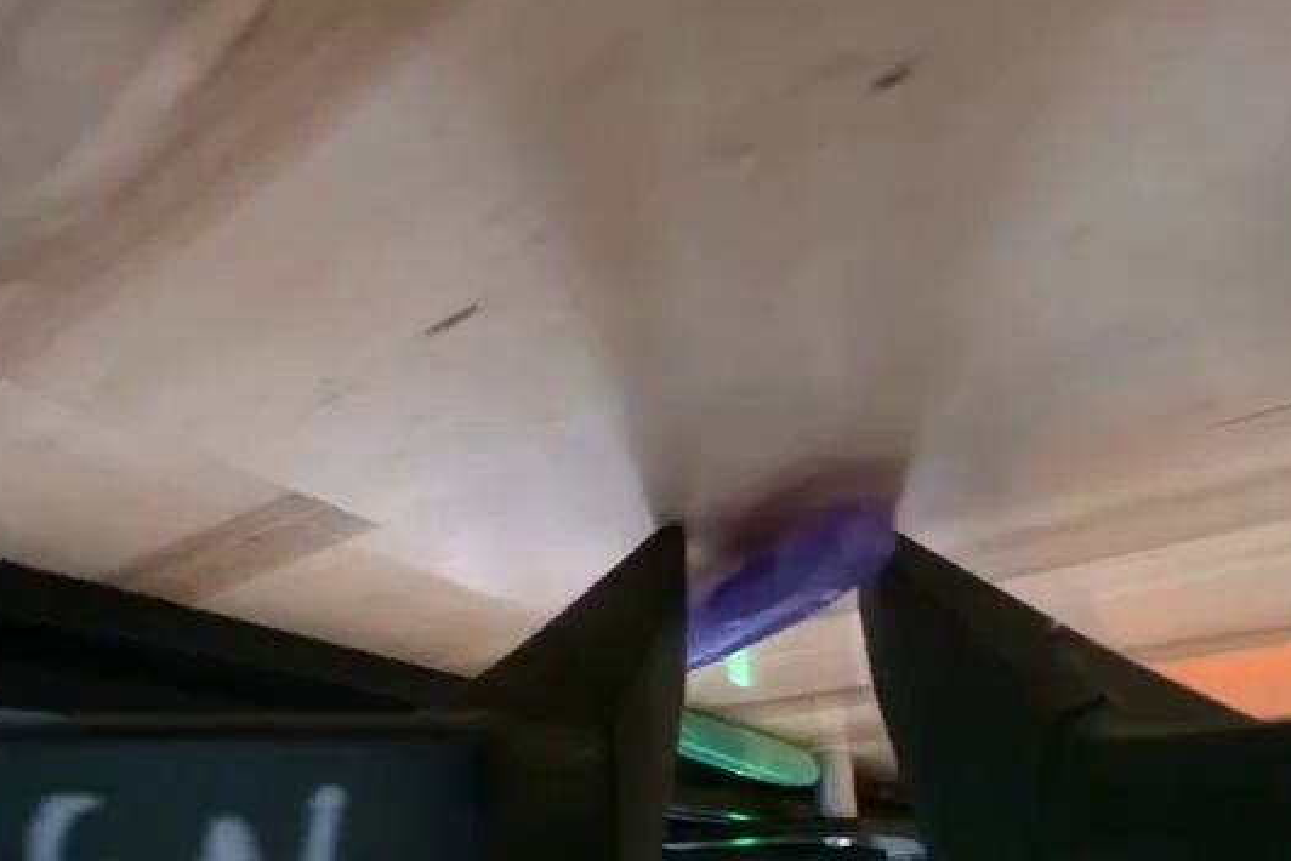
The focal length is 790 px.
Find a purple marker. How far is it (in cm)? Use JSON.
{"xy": [828, 556], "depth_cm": 10.1}
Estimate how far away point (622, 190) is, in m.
0.06
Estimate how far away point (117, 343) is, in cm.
6.9
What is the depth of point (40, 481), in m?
0.09
